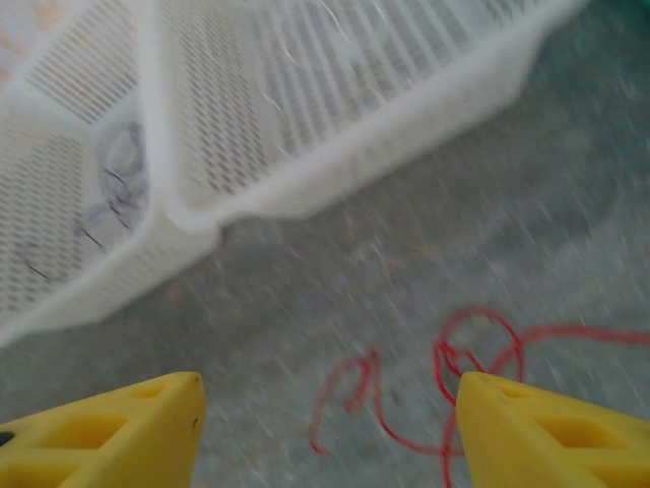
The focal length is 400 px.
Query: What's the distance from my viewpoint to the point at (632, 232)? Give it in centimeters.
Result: 21.5 cm
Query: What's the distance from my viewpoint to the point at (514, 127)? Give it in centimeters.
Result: 26.2 cm
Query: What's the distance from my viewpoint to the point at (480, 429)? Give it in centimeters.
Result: 8.0 cm
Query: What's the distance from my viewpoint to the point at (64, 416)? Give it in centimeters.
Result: 7.0 cm
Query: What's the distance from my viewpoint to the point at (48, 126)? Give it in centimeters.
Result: 50.1 cm
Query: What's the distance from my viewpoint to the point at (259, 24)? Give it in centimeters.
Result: 42.1 cm
